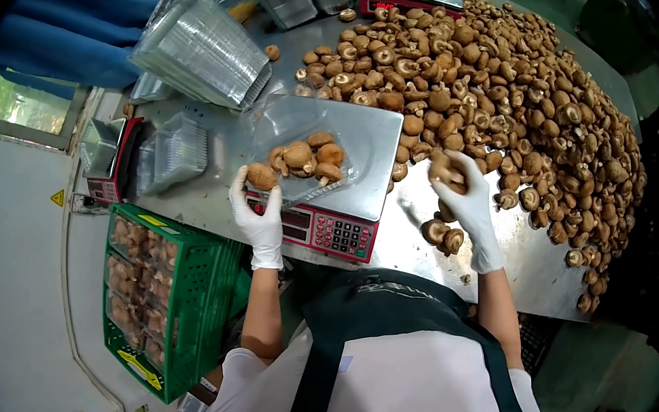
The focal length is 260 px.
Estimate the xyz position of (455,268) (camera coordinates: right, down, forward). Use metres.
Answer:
(0.284, 0.137, 0.510)

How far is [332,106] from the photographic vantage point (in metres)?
0.496

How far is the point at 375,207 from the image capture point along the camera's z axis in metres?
0.449

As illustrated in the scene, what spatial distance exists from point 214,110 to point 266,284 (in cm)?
56.5

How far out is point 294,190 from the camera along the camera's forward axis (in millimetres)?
473

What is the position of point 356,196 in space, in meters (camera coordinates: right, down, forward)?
(0.048, -0.017, 0.458)

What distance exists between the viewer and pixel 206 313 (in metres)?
0.711

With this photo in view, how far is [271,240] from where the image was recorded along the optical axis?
1.186ft

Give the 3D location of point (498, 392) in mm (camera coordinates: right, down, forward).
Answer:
(182, 192, 169)

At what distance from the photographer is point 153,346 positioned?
0.616 meters

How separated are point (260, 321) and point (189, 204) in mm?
440

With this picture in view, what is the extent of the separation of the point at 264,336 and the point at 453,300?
353 millimetres

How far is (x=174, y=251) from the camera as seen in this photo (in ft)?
2.037

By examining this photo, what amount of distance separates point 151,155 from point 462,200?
2.726ft

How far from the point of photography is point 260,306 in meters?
0.370

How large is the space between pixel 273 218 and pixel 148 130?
0.735m

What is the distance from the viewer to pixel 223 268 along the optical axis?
755 millimetres

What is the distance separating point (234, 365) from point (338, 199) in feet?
1.064
